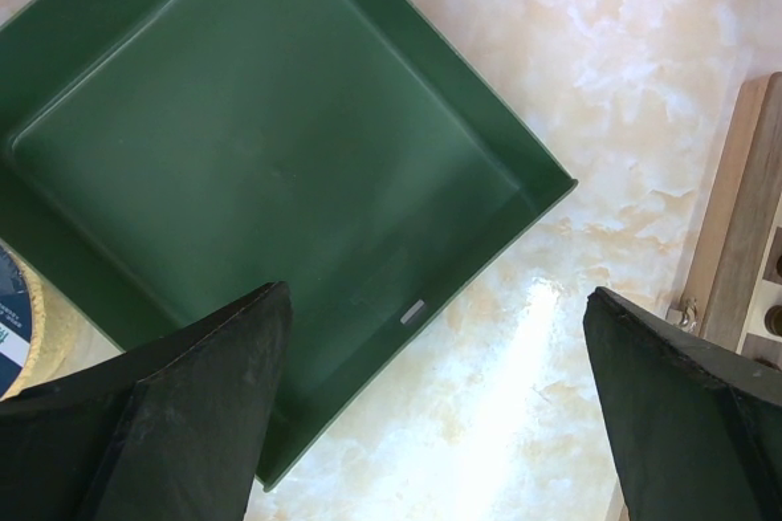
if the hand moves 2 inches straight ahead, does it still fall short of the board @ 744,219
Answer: yes
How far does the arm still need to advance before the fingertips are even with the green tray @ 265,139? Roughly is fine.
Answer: 5 inches
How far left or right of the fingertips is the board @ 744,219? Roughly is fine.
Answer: right by 7 inches
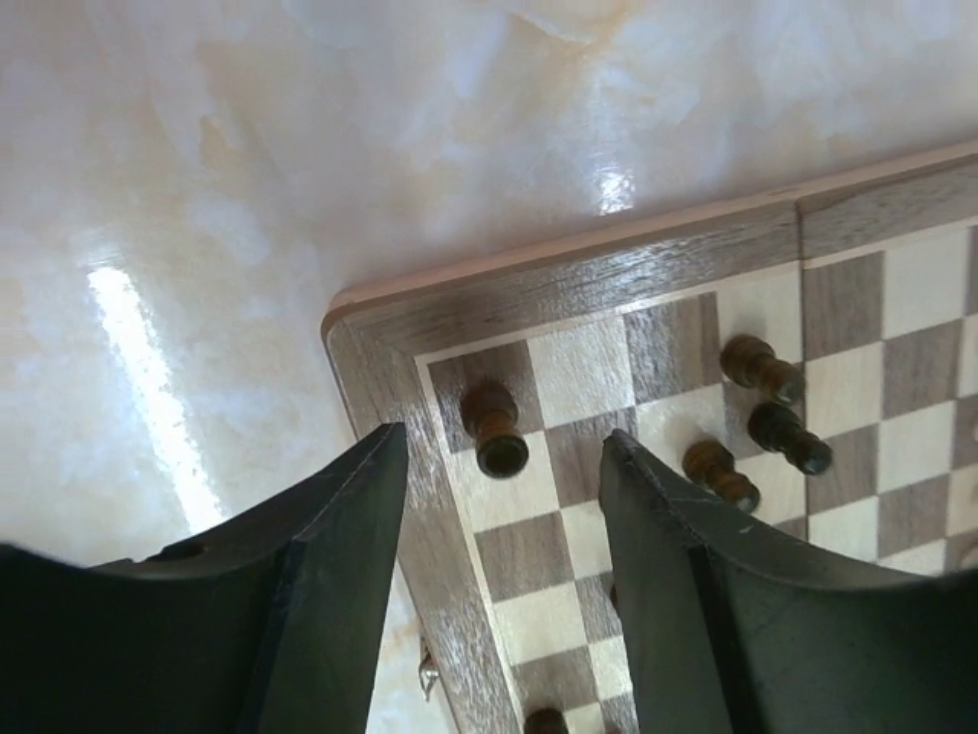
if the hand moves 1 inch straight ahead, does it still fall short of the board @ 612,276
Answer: yes
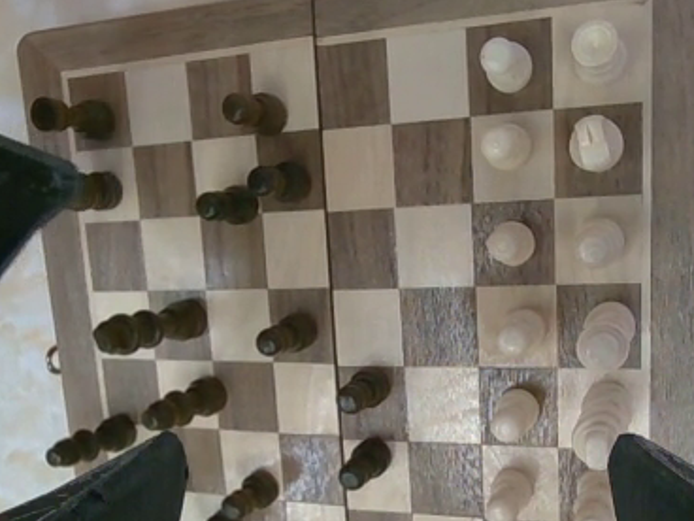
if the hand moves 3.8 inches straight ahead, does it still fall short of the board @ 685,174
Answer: yes
